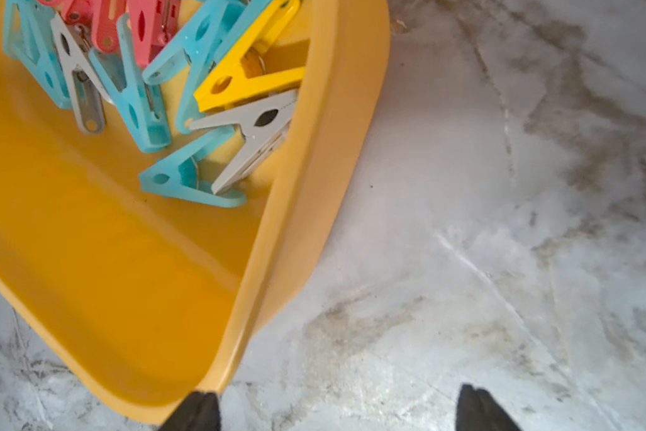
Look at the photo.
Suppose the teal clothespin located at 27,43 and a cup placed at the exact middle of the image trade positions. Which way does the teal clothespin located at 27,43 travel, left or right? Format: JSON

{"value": "right"}

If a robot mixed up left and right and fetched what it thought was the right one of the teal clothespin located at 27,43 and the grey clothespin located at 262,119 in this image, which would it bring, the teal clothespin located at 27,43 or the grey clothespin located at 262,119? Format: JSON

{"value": "the teal clothespin"}

